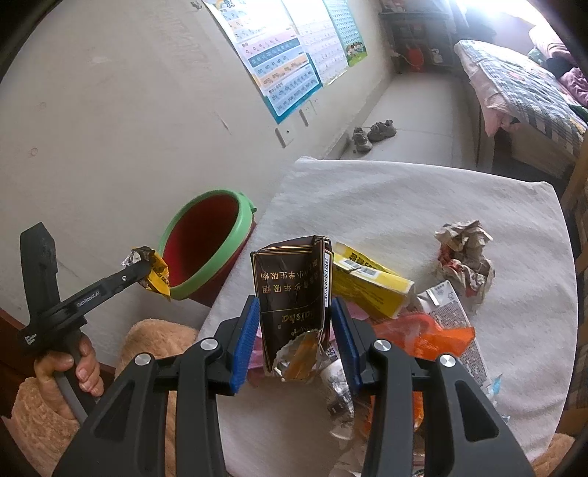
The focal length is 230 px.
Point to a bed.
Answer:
(521,87)

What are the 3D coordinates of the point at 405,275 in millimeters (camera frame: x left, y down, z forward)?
(-133, 33, 244)

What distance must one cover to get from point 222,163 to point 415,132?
1.058m

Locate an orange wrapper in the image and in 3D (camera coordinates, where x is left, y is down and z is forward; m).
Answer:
(434, 337), at (-0.103, 0.067, 0.134)

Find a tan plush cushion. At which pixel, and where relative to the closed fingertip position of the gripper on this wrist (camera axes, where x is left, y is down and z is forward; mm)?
(154, 337), offset (199, 92, 128)

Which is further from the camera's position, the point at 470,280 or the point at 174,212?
the point at 174,212

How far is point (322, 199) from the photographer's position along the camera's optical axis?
14.26 inches

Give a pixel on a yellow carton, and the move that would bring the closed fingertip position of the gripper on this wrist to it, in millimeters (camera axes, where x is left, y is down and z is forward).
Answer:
(371,286), offset (-77, 3, 86)

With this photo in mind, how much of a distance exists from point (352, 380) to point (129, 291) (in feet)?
2.092

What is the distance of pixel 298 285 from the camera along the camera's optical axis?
11.9cm

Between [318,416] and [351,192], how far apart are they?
1.045ft

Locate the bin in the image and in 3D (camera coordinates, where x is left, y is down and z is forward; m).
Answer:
[206,246], at (0.221, -0.003, 0.540)

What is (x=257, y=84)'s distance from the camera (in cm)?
62.3

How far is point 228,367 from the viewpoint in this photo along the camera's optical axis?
0.069m

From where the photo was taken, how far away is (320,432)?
0.591ft

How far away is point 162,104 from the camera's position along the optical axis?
42.2 centimetres

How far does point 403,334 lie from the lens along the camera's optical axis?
0.167 meters

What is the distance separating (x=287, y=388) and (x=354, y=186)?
30.9 cm

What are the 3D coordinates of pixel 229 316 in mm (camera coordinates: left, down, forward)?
(94, 100, 309)

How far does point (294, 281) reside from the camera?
119mm

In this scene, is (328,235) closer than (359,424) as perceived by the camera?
No

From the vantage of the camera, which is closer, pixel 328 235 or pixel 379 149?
pixel 328 235

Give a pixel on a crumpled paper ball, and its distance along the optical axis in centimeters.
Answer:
[465,252], 18.7 centimeters
